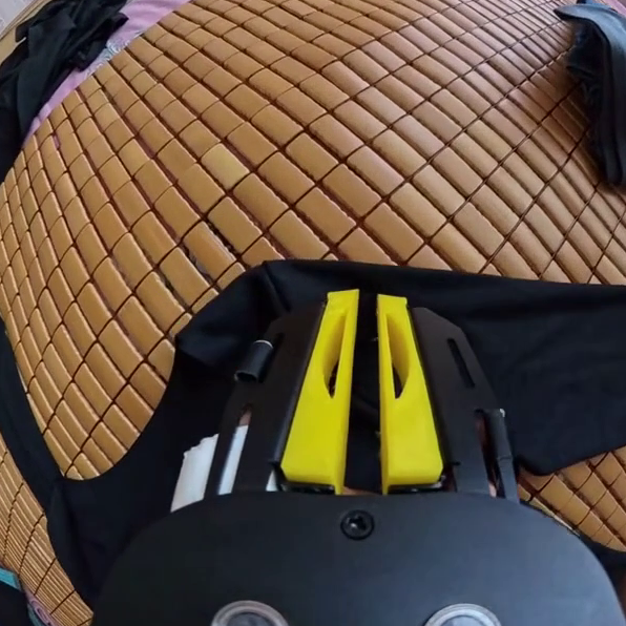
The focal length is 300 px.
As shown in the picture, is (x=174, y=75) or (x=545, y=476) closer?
(x=545, y=476)

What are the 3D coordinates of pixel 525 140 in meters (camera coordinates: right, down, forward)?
(0.180, -0.151, 0.184)

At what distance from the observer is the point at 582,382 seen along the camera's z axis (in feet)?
0.534

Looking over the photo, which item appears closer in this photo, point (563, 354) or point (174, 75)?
point (563, 354)

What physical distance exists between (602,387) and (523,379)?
88 mm

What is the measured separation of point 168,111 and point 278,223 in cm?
16.0

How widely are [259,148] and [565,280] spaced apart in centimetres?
26.2

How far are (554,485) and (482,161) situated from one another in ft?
0.907

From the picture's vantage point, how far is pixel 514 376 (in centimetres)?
17.0

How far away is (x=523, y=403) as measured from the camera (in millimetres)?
168

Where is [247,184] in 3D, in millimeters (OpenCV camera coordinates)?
(-50, -91, 201)

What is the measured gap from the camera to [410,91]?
19.5 cm

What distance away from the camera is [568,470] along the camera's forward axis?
0.540ft

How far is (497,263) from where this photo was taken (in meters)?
0.182

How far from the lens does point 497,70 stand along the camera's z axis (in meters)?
0.189

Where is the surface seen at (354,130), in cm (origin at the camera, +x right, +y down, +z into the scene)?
(2.7, -13.8, 19.7)

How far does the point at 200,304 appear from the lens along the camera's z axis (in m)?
0.199

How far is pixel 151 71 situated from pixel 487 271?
370 millimetres

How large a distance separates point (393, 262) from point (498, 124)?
0.536 ft

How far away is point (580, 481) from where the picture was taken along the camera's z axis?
16.2cm

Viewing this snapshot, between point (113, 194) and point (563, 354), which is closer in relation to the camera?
point (563, 354)
